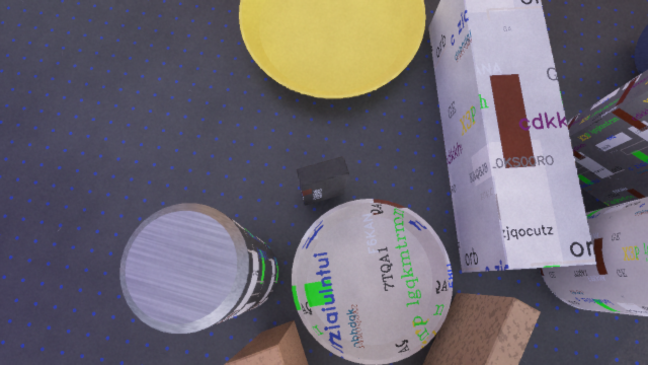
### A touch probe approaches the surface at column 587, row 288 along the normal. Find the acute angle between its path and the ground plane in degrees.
0

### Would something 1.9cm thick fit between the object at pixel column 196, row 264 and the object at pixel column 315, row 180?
yes

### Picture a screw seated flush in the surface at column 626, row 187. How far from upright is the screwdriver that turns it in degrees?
90

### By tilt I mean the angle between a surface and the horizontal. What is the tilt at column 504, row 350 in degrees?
0

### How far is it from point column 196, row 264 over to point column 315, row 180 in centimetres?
9.9

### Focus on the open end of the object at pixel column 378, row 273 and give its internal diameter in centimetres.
10.4

